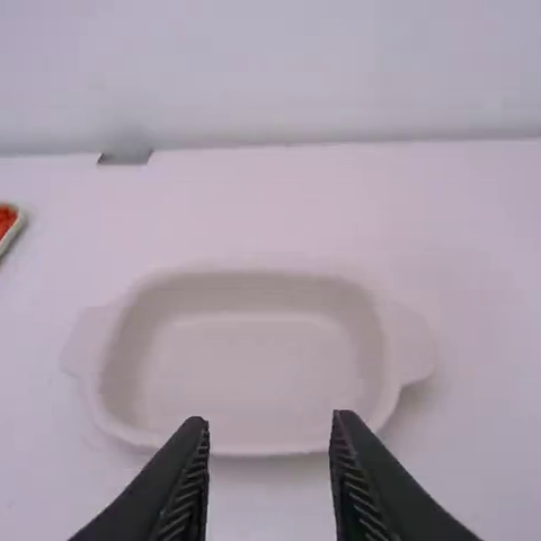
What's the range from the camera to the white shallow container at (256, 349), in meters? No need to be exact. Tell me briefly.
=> Looking through the camera, the white shallow container at (256, 349) is about 0.33 m away.
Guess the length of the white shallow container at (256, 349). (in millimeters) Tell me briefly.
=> Tip to tip, the white shallow container at (256, 349) measures about 242 mm.
